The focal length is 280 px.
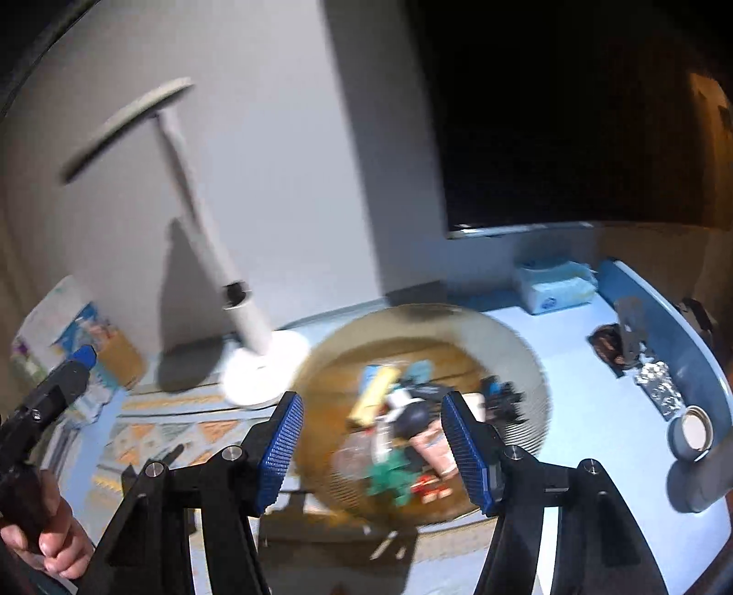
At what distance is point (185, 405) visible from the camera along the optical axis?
402 millimetres

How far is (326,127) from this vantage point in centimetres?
30.8

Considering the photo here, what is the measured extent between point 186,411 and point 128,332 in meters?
0.304

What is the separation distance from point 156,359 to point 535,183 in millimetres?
791

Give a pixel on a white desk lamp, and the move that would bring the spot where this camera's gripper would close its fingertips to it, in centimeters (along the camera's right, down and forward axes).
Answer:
(264,365), offset (-16.7, 3.3, 29.1)

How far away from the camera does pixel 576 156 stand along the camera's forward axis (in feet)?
0.762

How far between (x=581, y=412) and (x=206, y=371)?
0.602m

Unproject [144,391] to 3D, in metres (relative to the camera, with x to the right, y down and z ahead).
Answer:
(-0.479, 0.149, 0.449)

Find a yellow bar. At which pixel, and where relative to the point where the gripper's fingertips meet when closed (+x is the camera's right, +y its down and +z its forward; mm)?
(374, 393), offset (4, 45, 186)

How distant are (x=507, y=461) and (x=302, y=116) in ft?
1.336

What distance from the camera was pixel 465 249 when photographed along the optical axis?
434 mm

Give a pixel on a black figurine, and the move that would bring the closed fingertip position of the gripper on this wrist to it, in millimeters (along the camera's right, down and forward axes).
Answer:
(502, 400), offset (139, 46, 138)

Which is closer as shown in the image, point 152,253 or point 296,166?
point 296,166

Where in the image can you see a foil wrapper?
[659,388]

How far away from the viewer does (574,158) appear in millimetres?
235

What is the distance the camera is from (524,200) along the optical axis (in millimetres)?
276

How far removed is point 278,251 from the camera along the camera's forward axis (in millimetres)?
416

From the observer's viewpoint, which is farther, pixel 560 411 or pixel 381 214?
pixel 381 214

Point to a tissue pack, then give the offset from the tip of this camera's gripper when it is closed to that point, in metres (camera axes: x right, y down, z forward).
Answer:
(554,286), offset (0.300, -0.095, 0.257)

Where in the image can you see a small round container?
[691, 432]

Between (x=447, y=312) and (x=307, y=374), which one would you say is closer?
(x=307, y=374)

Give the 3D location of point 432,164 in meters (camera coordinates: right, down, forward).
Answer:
(0.089, -0.222, 0.347)

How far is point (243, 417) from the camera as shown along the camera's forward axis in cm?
36.7
